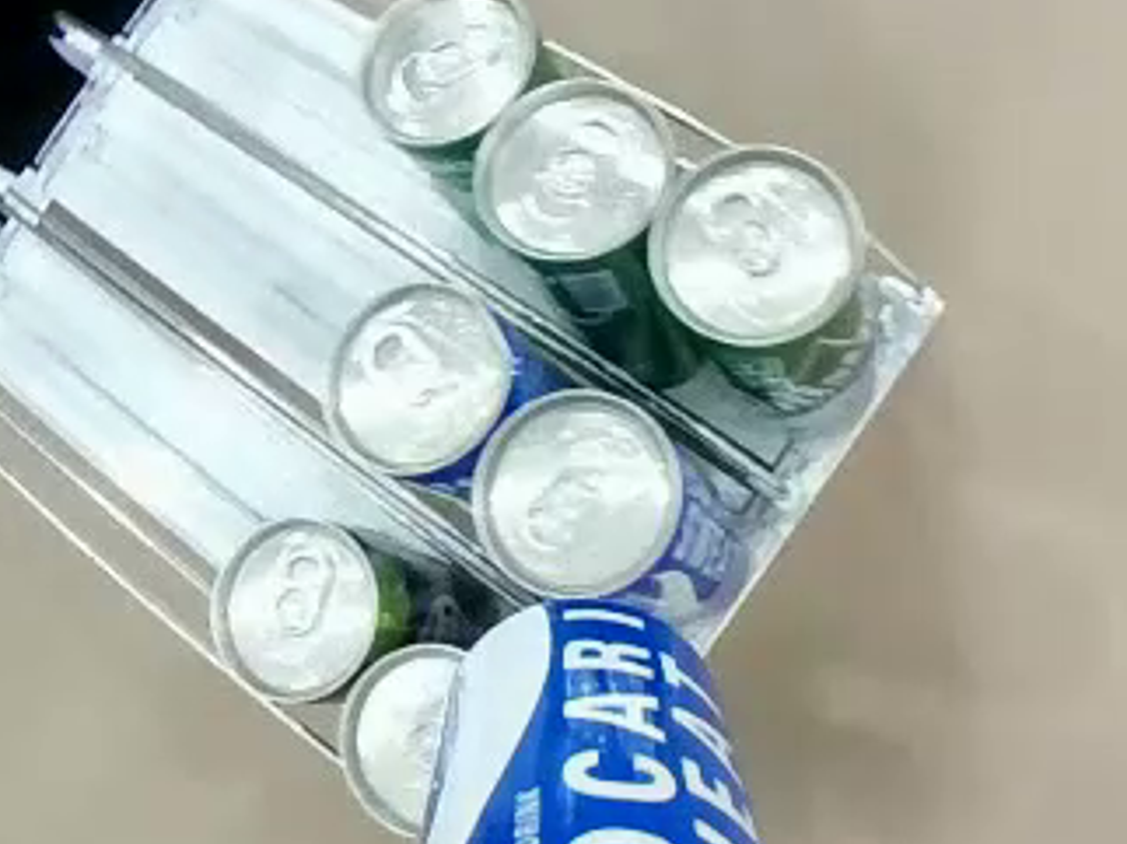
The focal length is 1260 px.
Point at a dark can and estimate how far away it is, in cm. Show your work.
Position in the image: (757, 239)
Endpoints: (696, 338), (860, 207)
Size in the image = √((860 - 696)² + (338 - 207)²) = 210 px
Physical size ≈ 5.2 cm
Distance from the camera = focal length × physical size / size in the image = 1260 × 5.2 / 210 = 31.2 cm
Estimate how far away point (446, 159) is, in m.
0.333
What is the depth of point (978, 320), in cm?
42.6
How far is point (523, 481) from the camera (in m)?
0.310
